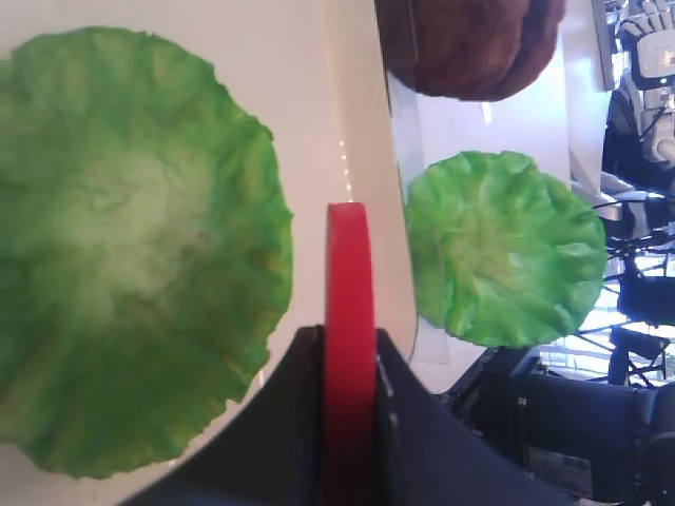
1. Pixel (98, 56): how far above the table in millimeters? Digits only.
19
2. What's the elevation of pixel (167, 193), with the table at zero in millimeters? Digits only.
19
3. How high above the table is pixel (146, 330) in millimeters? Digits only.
20
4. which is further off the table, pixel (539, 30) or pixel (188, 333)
pixel (539, 30)
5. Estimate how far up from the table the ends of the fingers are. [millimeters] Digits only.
79
